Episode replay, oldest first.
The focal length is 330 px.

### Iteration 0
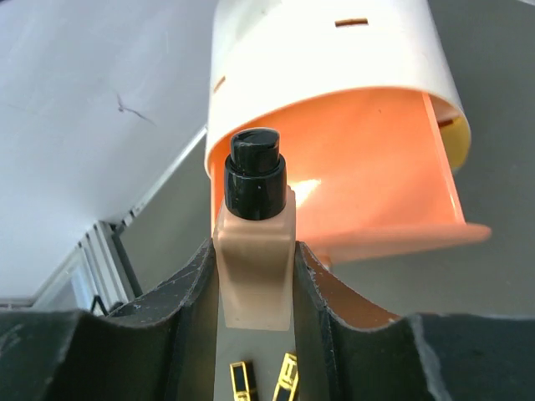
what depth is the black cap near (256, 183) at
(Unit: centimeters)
11.4 cm

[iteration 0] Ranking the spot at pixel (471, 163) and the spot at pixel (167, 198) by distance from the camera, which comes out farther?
the spot at pixel (167, 198)


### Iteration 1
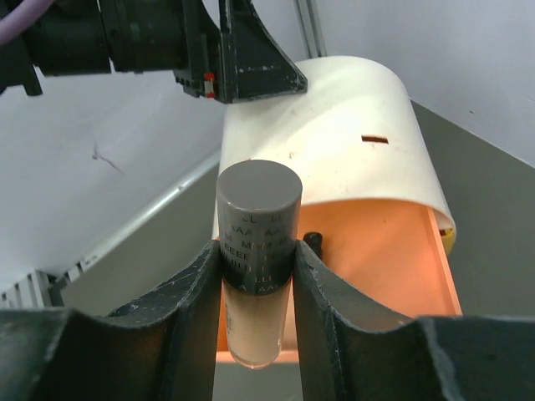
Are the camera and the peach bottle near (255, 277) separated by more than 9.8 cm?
yes

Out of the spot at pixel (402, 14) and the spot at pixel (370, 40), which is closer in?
the spot at pixel (402, 14)

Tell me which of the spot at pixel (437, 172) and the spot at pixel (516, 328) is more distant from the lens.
the spot at pixel (437, 172)

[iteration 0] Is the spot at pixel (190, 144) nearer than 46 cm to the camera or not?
no

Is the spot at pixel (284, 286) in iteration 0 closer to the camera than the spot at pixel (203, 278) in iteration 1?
no

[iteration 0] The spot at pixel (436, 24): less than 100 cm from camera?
yes

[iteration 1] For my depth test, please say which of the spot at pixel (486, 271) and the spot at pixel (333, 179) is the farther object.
the spot at pixel (486, 271)

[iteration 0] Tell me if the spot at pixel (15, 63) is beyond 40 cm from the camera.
yes

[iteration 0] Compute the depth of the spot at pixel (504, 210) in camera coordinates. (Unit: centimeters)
34.9 cm

